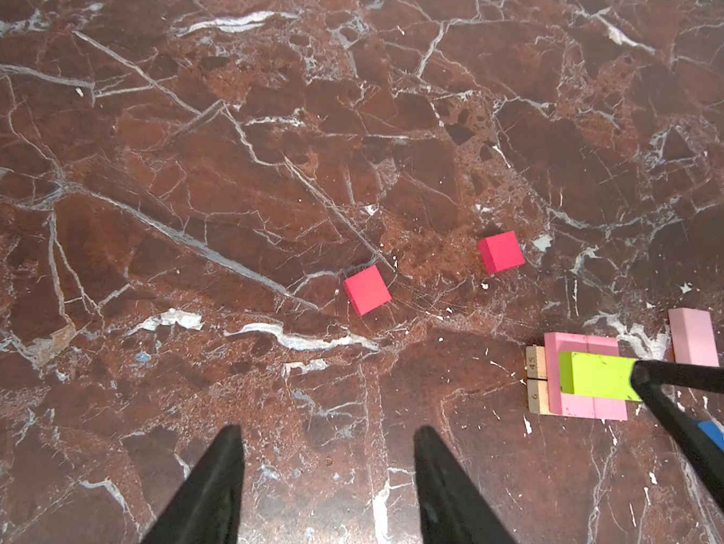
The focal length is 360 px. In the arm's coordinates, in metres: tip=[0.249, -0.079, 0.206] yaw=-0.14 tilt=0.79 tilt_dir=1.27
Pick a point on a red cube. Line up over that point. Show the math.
Red cube: at (365, 286)
Spot straight below the gripper: (289, 396)
Offset right in the picture ≈ 0.059 m
Offset up in the picture ≈ 0.080 m
Picture right, in the arm's axes = (cos(yaw), sin(yaw)) = (cos(-0.14), sin(-0.14)) = (0.990, -0.140)
Picture up, in the arm's axes = (-sin(yaw), cos(yaw)) = (0.140, 0.990)
Move = offset right × picture right + offset up × picture up = 0.059 × (0.990, -0.140) + 0.080 × (0.140, 0.990) = (0.070, 0.071) m
Goal = tip + move = (0.249, -0.079) + (0.070, 0.071) = (0.319, -0.008) m
Length of the move = √(0.070² + 0.071²) = 0.100 m
Lined up before the move (within 0.02 m)? 0.100 ≥ 0.02, so no
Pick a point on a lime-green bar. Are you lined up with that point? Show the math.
Lime-green bar: at (593, 375)
Spot straight below the gripper: (289, 396)
Offset right in the picture ≈ 0.231 m
Offset up in the picture ≈ 0.013 m
Picture right, in the arm's axes = (cos(yaw), sin(yaw)) = (cos(-0.14), sin(-0.14)) = (0.990, -0.140)
Picture up, in the arm's axes = (-sin(yaw), cos(yaw)) = (0.140, 0.990)
Move = offset right × picture right + offset up × picture up = 0.231 × (0.990, -0.140) + 0.013 × (0.140, 0.990) = (0.231, -0.019) m
Goal = tip + move = (0.249, -0.079) + (0.231, -0.019) = (0.480, -0.098) m
Length of the move = √(0.231² + (-0.019)²) = 0.232 m
Lined up (within 0.02 m)? 0.232 ≥ 0.02, so no
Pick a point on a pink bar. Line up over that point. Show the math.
Pink bar: at (690, 322)
Spot straight below the gripper: (289, 396)
Offset right in the picture ≈ 0.371 m
Offset up in the picture ≈ 0.056 m
Picture right, in the arm's axes = (cos(yaw), sin(yaw)) = (cos(-0.14), sin(-0.14)) = (0.990, -0.140)
Picture up, in the arm's axes = (-sin(yaw), cos(yaw)) = (0.140, 0.990)
Move = offset right × picture right + offset up × picture up = 0.371 × (0.990, -0.140) + 0.056 × (0.140, 0.990) = (0.375, 0.003) m
Goal = tip + move = (0.249, -0.079) + (0.375, 0.003) = (0.624, -0.076) m
Length of the move = √(0.375² + 0.003²) = 0.375 m
Lined up before the move (within 0.02 m)? 0.375 ≥ 0.02, so no
